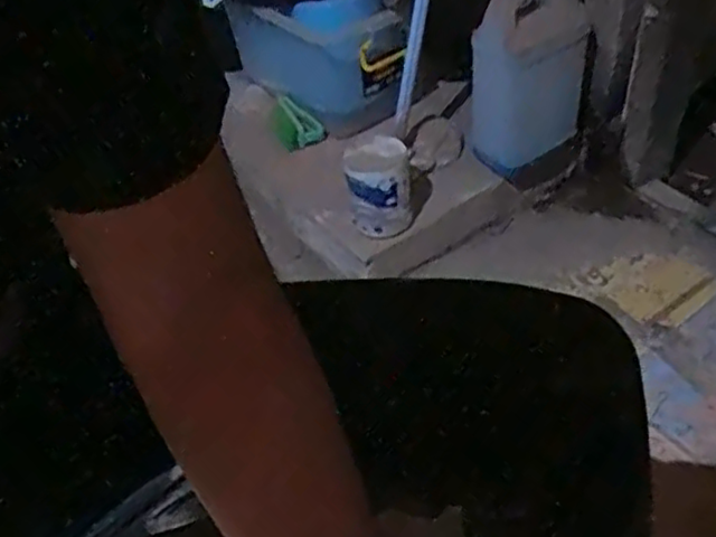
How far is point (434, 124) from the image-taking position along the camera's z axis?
133.3 centimetres

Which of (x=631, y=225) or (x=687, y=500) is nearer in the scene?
(x=687, y=500)

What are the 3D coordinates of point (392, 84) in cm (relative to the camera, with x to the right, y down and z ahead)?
(6.0, -32.5, 130.5)

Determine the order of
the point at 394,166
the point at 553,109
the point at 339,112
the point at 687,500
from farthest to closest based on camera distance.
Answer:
the point at 339,112 → the point at 553,109 → the point at 394,166 → the point at 687,500

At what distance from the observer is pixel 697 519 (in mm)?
974

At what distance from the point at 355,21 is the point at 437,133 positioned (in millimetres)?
250

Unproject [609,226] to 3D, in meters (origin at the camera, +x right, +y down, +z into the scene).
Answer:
(0.445, -0.074, 1.311)

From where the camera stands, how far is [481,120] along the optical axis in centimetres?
130.4

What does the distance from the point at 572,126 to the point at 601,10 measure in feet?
0.65

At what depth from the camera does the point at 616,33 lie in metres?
1.16

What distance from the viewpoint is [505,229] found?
4.345 ft

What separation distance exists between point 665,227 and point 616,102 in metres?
0.25

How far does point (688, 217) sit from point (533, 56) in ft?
1.31

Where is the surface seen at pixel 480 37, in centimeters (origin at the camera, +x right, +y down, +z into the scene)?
(20.7, -39.1, 125.0)

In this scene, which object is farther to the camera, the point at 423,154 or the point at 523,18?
the point at 423,154

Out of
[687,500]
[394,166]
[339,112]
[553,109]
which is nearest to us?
[687,500]

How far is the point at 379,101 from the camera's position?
52.70 inches

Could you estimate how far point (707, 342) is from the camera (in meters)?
1.18

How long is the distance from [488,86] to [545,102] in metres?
0.10

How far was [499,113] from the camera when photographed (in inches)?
50.62

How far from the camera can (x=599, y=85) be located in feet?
4.00

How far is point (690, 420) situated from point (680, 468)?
8.0 centimetres
